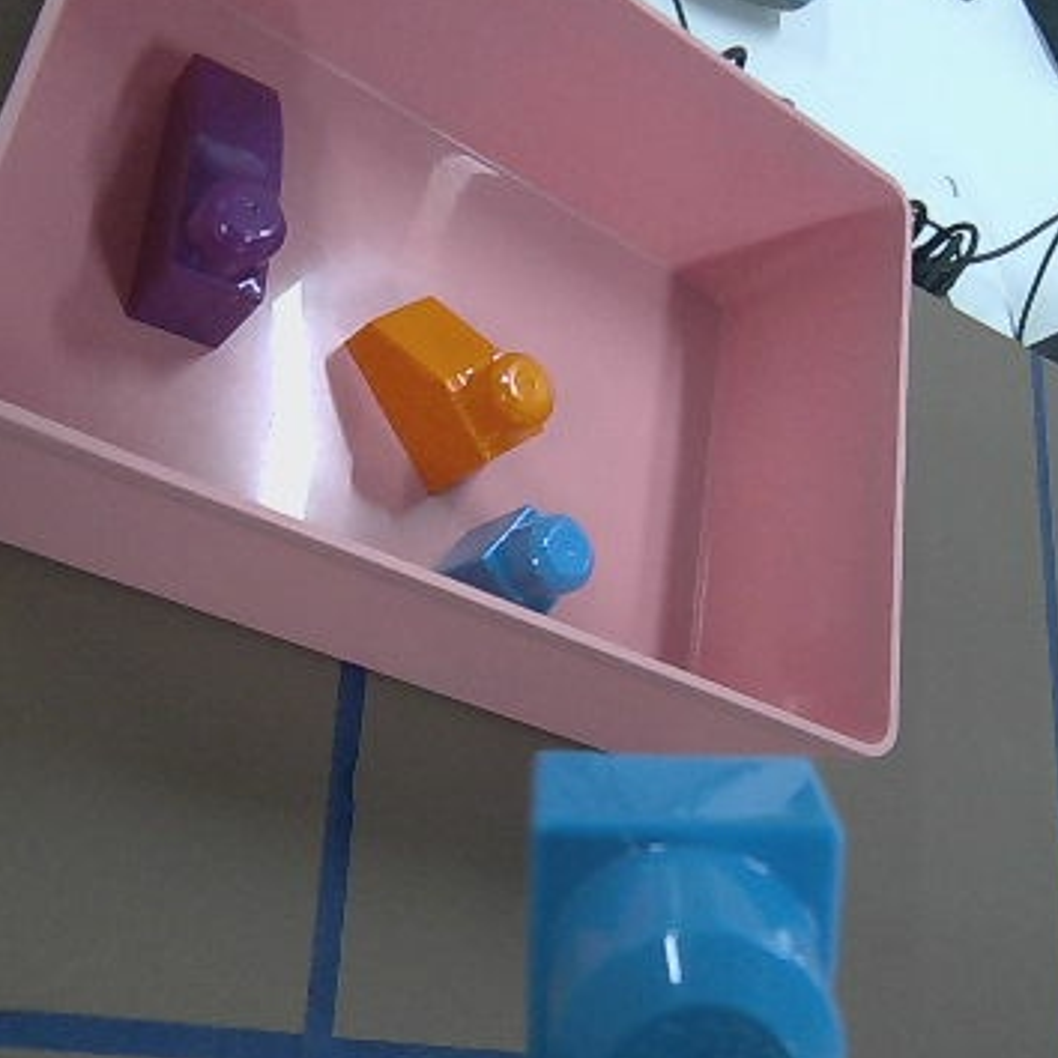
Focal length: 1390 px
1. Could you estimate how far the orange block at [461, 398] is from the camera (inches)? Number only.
18.6
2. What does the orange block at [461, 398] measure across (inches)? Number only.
1.8
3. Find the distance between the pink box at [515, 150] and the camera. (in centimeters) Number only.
55.9
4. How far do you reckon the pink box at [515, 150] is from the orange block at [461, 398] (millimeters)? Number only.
141
